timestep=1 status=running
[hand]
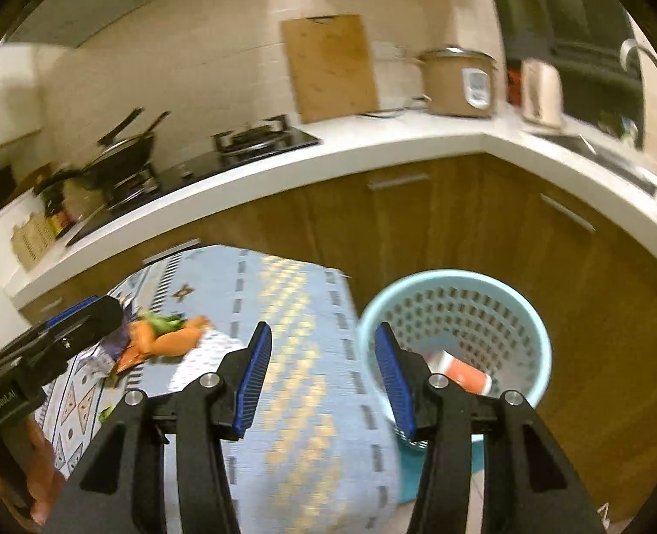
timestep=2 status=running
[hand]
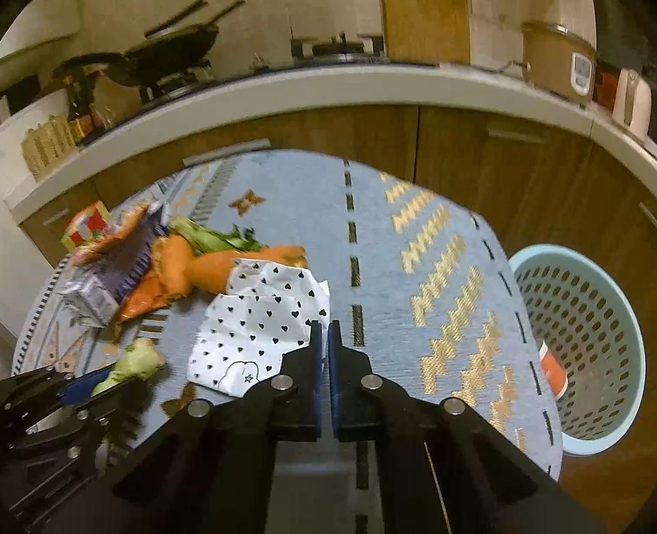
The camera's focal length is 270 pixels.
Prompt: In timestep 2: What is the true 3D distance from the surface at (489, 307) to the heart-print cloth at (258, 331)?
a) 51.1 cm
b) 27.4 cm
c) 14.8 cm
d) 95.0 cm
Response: c

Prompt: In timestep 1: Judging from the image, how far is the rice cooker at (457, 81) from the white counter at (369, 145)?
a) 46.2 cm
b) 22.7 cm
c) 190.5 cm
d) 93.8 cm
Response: a

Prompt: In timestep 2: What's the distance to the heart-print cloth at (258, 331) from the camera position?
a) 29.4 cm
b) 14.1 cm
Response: b

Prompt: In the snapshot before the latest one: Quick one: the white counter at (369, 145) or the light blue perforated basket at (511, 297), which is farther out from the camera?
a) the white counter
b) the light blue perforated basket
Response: a

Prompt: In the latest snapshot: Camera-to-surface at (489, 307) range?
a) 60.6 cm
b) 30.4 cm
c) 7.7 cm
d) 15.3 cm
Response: d

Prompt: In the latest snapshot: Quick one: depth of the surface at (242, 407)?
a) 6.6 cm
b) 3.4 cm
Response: a

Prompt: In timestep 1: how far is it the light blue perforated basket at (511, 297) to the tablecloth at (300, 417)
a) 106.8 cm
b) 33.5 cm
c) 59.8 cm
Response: b

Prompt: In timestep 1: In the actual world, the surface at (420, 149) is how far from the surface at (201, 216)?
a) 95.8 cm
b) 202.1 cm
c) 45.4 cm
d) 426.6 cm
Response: c

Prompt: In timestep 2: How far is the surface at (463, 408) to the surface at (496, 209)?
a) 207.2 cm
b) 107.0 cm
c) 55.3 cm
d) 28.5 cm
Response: c

